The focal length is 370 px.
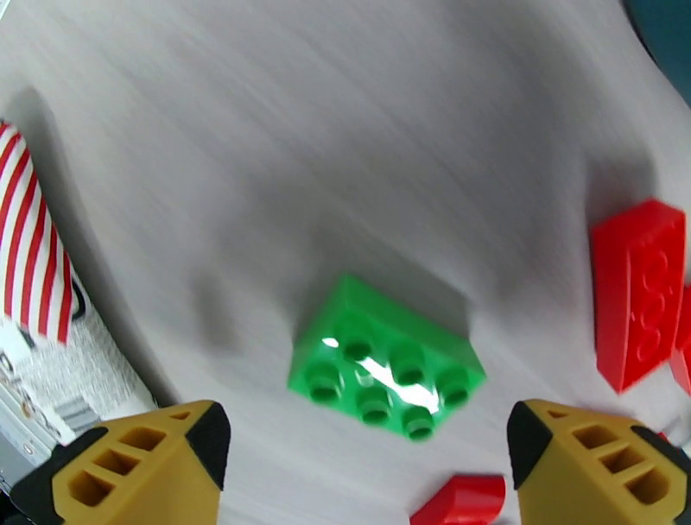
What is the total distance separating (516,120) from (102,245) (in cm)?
13.1

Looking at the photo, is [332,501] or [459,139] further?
[332,501]

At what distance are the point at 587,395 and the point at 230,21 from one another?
0.193 metres

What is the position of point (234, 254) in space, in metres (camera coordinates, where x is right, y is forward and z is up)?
(-0.034, 0.098, 0.000)

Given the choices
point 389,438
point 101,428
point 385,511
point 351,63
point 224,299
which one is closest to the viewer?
point 101,428

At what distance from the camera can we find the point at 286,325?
106 millimetres

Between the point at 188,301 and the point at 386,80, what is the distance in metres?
0.085

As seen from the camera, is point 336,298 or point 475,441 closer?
point 336,298

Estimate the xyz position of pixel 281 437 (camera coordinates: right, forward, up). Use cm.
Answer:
(-2.9, 12.4, -6.9)

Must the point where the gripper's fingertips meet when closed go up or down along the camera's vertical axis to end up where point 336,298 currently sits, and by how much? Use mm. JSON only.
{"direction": "up", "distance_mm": 37}

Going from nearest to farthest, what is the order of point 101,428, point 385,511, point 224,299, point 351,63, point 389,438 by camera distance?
1. point 101,428
2. point 351,63
3. point 224,299
4. point 389,438
5. point 385,511

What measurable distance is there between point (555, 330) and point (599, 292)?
0.069ft

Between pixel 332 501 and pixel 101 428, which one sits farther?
pixel 332 501

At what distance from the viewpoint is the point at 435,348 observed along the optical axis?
0.093 m

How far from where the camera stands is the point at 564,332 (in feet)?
0.373

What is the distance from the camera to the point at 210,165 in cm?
8.9

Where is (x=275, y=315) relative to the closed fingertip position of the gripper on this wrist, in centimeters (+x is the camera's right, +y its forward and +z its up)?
(-2.7, 1.5, 3.1)

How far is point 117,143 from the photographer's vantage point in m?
0.084

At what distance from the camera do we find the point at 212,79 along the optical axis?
0.266 feet

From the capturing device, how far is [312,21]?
0.077m

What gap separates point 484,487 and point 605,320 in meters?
0.098

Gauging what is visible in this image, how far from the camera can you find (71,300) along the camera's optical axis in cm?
8.2

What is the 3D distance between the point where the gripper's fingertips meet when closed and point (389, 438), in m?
0.043

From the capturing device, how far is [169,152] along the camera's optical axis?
8.7 cm

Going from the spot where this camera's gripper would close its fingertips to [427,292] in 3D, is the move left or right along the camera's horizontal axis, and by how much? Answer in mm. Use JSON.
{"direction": "right", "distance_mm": 18}

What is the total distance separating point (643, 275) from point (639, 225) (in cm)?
1.5

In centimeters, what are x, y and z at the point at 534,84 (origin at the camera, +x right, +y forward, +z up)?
(5.0, 8.4, 4.8)
